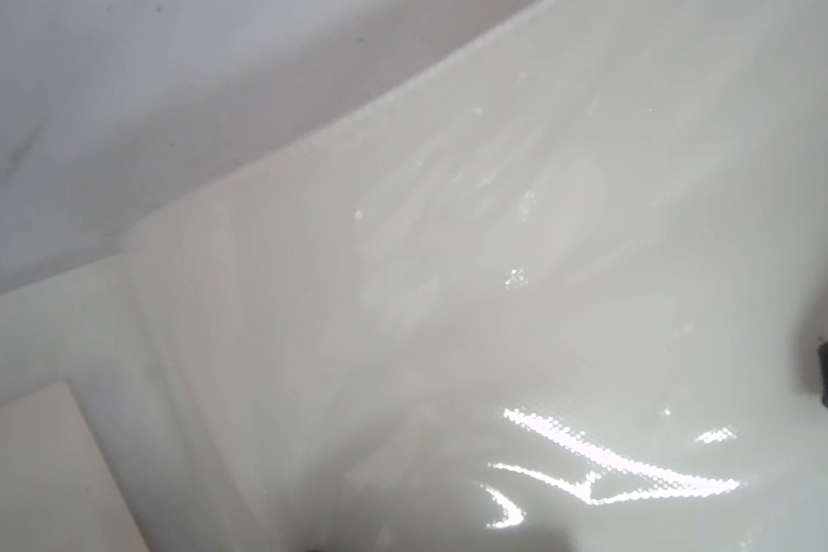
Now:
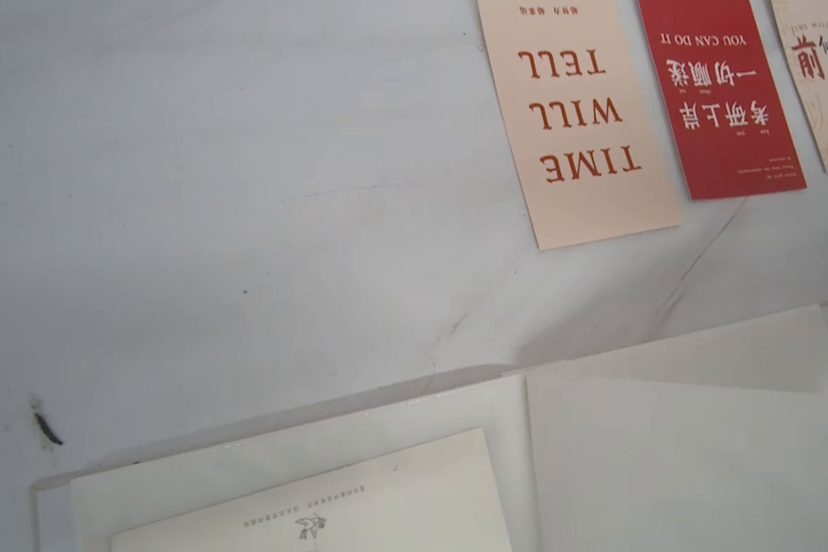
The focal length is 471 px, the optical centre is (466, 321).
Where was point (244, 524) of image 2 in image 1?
out of view
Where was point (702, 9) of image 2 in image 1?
out of view
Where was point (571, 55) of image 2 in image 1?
out of view
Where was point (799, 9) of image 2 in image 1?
out of view
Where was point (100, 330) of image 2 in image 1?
out of view
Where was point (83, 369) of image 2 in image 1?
out of view
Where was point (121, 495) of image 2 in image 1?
out of view
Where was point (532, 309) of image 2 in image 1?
[217, 90]
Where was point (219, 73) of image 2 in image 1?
out of view
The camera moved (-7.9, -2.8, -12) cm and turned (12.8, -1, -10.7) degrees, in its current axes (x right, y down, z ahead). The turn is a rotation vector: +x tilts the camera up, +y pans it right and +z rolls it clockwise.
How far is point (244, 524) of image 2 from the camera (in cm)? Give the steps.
Same point in image 1: out of view, so can't triangulate
Estimated depth ≈ 17.8 cm
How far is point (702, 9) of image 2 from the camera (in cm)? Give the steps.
Same point in image 1: out of view, so can't triangulate
Estimated depth ≈ 30.9 cm
